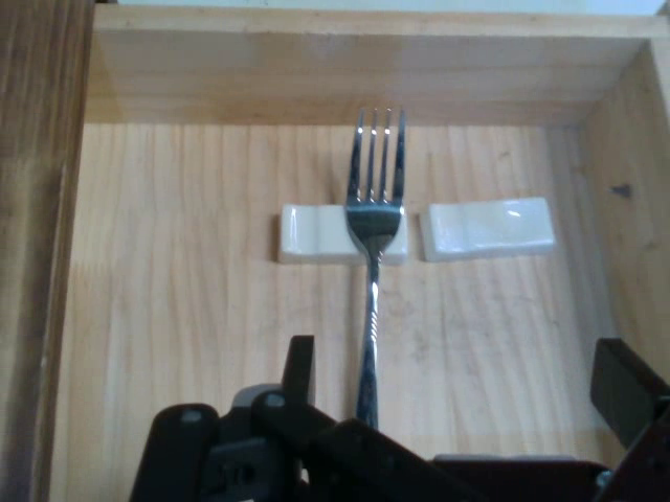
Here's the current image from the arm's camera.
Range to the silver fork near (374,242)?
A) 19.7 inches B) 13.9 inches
B) 13.9 inches
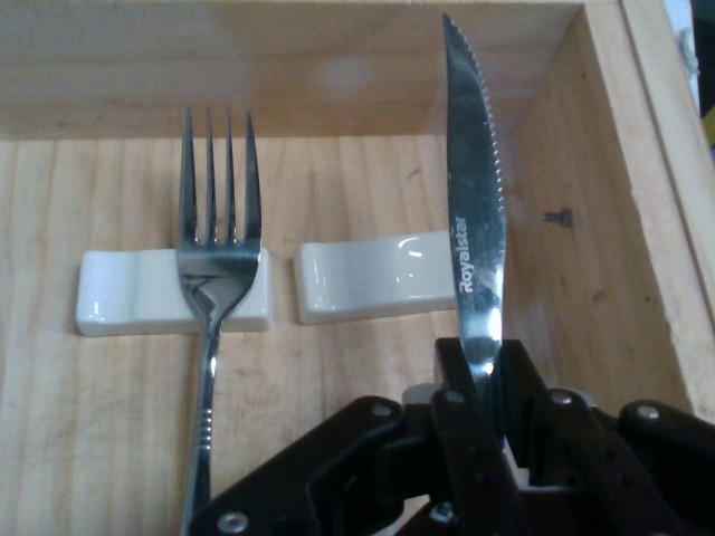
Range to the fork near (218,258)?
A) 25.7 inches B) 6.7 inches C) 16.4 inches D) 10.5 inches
D) 10.5 inches
